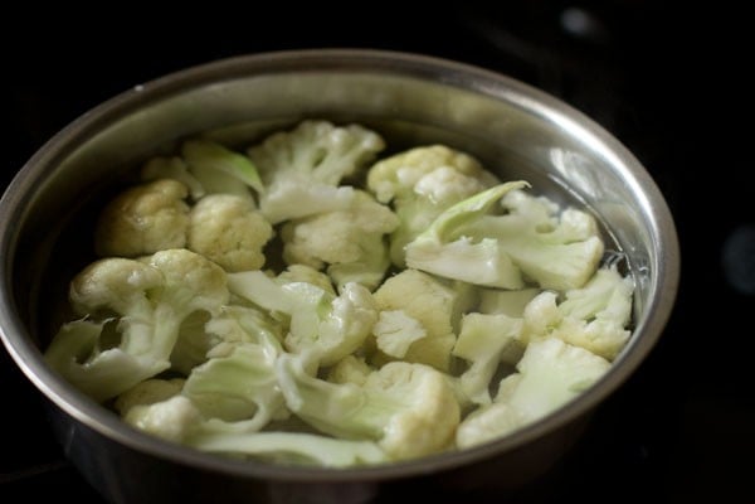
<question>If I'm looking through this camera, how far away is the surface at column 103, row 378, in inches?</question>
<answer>17.8 in</answer>
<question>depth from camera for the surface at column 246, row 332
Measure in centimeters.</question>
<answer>46.8 cm</answer>
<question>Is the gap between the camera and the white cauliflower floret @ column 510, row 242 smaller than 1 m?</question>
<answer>yes</answer>
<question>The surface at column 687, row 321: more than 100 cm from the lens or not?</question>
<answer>no</answer>
